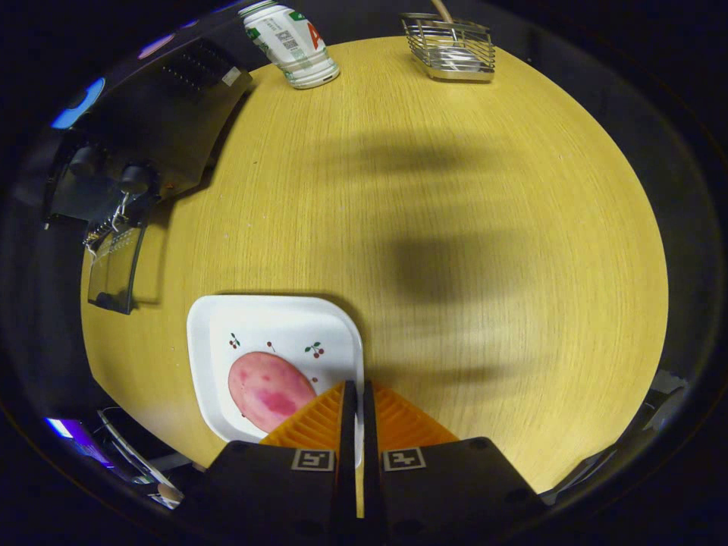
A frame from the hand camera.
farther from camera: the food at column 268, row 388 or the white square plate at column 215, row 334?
white square plate
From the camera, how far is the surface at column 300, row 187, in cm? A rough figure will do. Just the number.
18
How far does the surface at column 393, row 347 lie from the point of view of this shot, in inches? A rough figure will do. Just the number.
6
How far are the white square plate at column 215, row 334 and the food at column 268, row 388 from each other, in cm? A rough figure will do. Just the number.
7
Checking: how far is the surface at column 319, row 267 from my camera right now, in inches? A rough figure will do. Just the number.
7
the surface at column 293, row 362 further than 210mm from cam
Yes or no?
no
